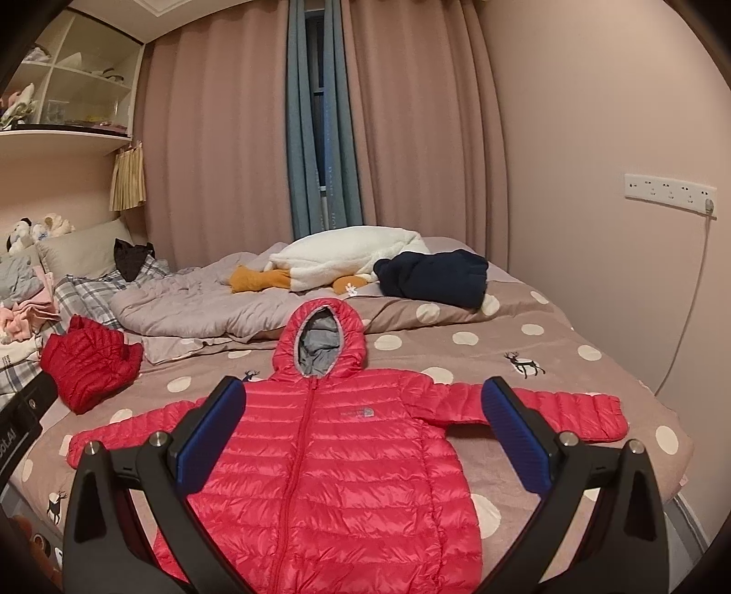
Please determine whether the spot at pixel (303, 489) is closer to the camera than the spot at pixel (319, 316). Answer yes or no.
Answer:
yes
What depth would a depth sensor at the camera report for the spot at pixel (315, 527), in millimeters? Roughly is fine.
Answer:
217
Where in the image can you see any jacket?
Answer:
(338, 448)
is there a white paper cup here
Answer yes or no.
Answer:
no
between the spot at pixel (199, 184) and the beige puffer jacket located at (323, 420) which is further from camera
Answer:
not found
Where in the image can you see the bed?
Answer:
(567, 338)
